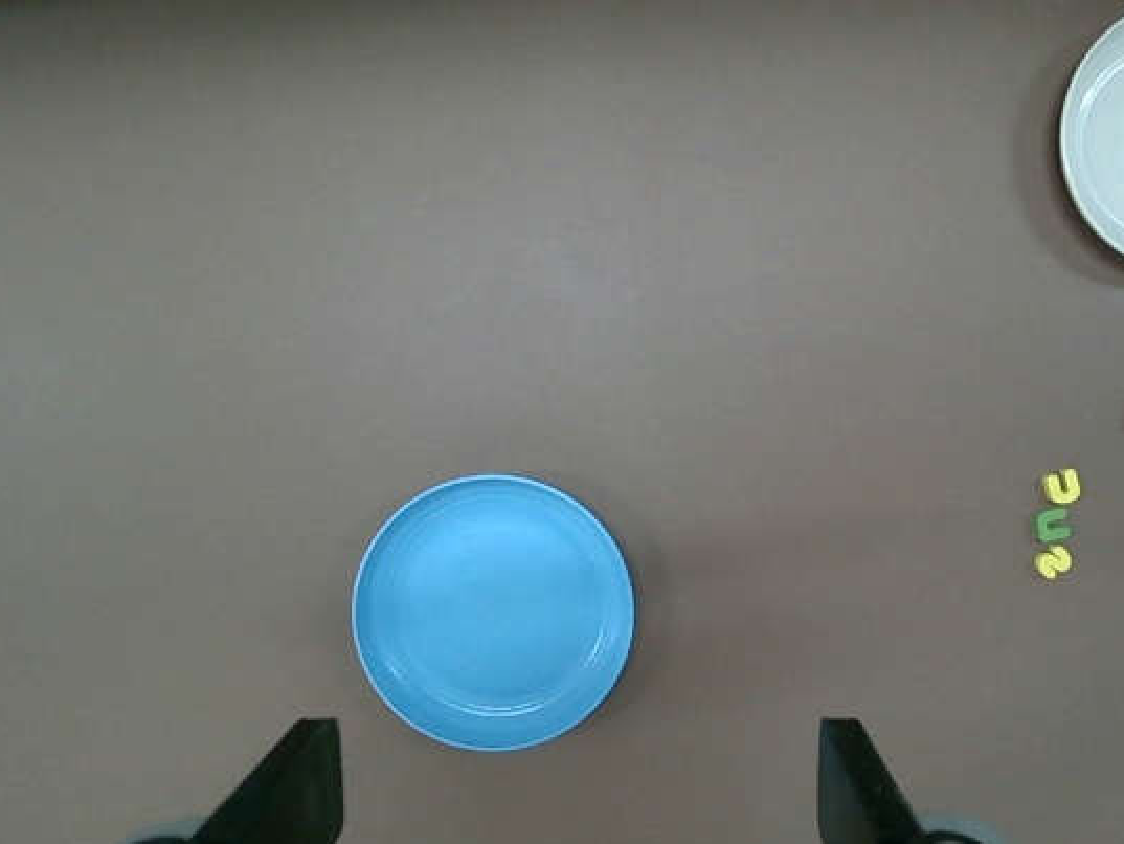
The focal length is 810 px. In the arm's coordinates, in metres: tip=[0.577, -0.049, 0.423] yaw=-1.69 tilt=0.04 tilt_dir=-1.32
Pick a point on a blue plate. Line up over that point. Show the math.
Blue plate: at (490, 591)
Spot straight below the gripper: (600, 470)
Gap right in the image ≈ -0.081 m
Gap up in the image ≈ -0.085 m
Image right, in the arm's axes = (cos(yaw), sin(yaw)) = (cos(-1.69), sin(-1.69)) = (-0.119, -0.993)
Image up, in the arm's axes = (-sin(yaw), cos(yaw)) = (0.993, -0.119)
Move = gap right * image right + gap up * image up = -0.081 * (-0.119, -0.993) + (-0.085) * (0.993, -0.119) = (-0.075, 0.091) m
New position = tip + move = (0.577, -0.049) + (-0.075, 0.091) = (0.502, 0.042) m
Distance to move = sqrt((-0.075)^2 + 0.091^2) = 0.118 m
Lined up to begin with (within 0.02 m)? 0.118 >= 0.02, so no
